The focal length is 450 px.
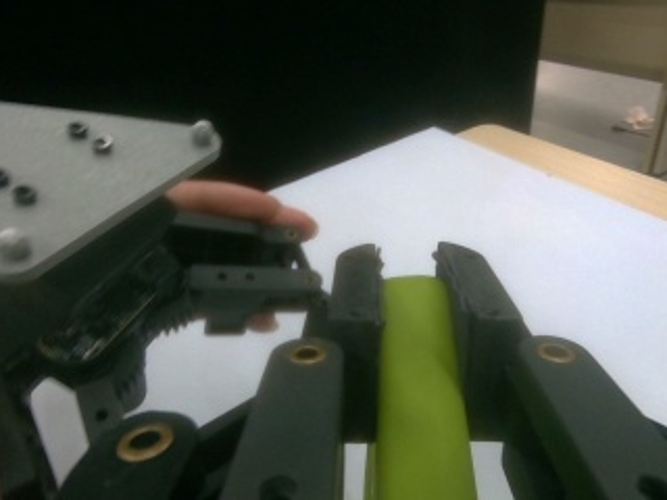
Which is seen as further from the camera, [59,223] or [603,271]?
[603,271]

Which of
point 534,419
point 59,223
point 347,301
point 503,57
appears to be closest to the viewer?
point 534,419

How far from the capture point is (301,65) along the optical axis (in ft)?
3.307

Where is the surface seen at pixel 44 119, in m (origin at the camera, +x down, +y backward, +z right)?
(-0.033, -0.120, -0.073)

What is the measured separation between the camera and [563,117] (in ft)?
6.913

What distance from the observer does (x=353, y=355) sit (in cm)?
7.7

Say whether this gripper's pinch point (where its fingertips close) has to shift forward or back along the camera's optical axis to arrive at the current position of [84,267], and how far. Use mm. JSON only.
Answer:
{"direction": "forward", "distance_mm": 21}

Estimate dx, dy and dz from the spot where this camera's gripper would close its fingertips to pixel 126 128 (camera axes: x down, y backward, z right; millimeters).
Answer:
(-41, -13, -72)

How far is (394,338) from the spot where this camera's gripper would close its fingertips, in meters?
0.029

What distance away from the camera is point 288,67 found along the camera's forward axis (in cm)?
99.1

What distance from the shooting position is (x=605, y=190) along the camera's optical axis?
1.489ft

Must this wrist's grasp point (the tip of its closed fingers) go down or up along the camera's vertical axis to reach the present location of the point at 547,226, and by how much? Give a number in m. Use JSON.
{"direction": "up", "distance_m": 0.030}

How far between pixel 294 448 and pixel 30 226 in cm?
8.7

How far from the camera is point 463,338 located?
0.078 metres

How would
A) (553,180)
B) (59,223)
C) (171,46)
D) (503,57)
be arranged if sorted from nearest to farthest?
1. (59,223)
2. (553,180)
3. (171,46)
4. (503,57)

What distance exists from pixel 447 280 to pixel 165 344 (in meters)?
0.311

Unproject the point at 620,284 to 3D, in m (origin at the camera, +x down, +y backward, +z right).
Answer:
(0.026, -0.320, 0.214)

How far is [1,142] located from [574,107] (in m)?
2.520

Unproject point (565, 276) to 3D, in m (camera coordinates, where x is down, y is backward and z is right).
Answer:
(0.020, -0.338, 0.181)

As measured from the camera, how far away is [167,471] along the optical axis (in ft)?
0.175

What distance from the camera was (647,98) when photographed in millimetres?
2103

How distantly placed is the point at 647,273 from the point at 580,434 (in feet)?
1.128

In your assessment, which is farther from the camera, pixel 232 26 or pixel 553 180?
pixel 232 26

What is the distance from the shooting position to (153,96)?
0.838 metres

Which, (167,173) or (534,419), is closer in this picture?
(534,419)

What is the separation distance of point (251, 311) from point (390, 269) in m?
0.229

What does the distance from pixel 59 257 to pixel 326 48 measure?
103.1 cm
